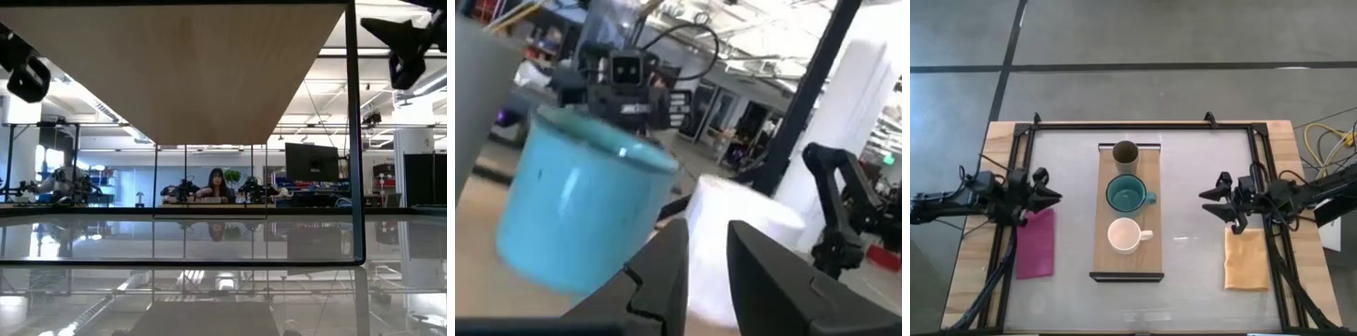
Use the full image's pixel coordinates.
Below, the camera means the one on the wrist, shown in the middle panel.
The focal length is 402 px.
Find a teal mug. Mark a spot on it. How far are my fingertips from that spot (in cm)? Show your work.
Where the fingertips would meet: at (709, 237), depth ~ 11.0 cm
Teal mug: at (589, 206), depth ~ 24.1 cm
Ahead = object depth - fingertip depth = 24.1 - 11.0 = 13.1 cm
Right of the fingertips ~ -6.0 cm
Down from the fingertips ~ 0.5 cm
Total distance = sqrt(ahead**2 + right**2 + down**2) = sqrt(13.1**2 + (-6.0)**2 + 0.5**2) = 14.4 cm
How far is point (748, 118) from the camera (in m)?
4.55
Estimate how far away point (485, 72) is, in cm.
23.8
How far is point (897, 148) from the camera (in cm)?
447.3
